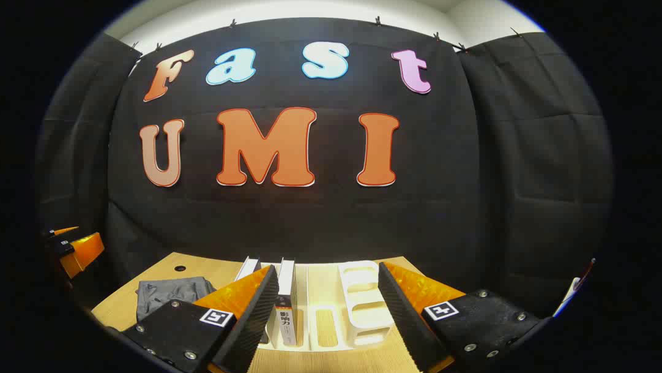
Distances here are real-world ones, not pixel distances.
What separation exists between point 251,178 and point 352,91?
49.7 centimetres

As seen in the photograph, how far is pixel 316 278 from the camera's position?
17.99 inches

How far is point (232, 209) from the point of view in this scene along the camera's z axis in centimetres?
66.4

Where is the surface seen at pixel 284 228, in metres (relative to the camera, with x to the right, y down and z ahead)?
(-0.170, 0.176, 0.699)

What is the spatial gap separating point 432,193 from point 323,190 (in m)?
0.450

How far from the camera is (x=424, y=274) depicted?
2.722ft

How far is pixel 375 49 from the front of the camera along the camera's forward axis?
58.6 cm

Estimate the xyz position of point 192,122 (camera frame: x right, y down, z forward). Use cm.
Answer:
(-52.2, -27.7, 56.7)

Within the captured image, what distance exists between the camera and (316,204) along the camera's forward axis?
687 mm

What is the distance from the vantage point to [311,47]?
559mm

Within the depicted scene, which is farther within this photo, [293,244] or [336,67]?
[293,244]

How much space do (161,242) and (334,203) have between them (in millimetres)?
891

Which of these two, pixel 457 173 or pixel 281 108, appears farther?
pixel 457 173

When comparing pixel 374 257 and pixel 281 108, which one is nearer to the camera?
pixel 281 108

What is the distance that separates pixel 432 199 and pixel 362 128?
17.20 inches

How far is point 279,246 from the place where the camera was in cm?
71.7

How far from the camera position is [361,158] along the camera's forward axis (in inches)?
26.23

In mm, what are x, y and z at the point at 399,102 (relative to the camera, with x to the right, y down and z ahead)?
(259, -353, 639)

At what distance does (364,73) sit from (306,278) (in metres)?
0.776

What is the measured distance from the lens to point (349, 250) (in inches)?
29.55

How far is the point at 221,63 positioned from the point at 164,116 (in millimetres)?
348
